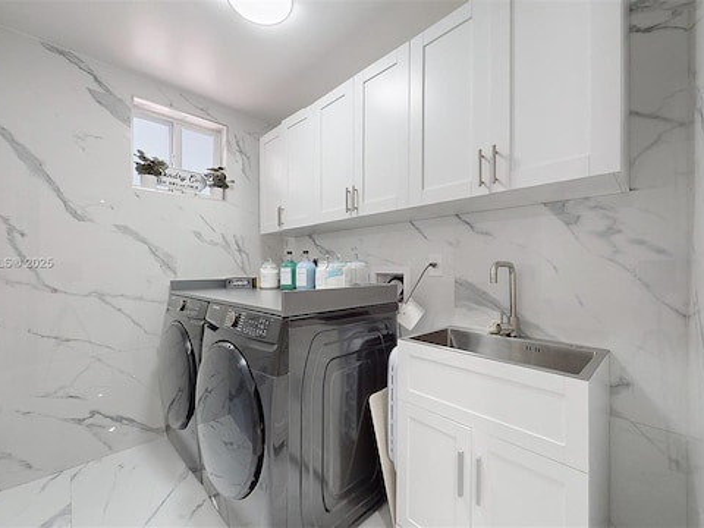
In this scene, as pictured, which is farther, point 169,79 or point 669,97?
point 169,79

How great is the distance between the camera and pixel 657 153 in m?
1.23

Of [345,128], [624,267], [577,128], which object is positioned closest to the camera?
[577,128]

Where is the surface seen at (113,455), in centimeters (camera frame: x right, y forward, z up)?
(-149, 198, -119)

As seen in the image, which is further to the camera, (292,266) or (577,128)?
(292,266)

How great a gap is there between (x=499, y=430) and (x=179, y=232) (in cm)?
219

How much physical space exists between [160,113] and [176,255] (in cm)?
101

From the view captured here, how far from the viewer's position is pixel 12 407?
1.69 m

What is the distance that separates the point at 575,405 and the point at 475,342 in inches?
24.9

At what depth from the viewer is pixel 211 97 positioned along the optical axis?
2.33 m

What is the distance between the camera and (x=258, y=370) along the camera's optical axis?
120 centimetres

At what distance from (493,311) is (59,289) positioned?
238 cm

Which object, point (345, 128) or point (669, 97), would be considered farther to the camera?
point (345, 128)

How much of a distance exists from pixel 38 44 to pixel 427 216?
2.36m

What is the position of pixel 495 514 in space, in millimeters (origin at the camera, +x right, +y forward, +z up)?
(450, 1083, -797)

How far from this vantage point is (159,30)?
5.48 feet

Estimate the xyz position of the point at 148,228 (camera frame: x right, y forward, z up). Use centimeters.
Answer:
(-136, 213, 24)

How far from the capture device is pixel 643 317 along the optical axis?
1.27 m

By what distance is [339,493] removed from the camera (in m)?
1.41

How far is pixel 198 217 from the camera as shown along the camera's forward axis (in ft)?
7.70

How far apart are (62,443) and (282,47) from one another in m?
2.58

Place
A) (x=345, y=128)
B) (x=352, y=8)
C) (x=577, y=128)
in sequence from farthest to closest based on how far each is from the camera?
(x=345, y=128)
(x=352, y=8)
(x=577, y=128)

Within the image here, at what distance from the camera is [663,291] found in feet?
4.06
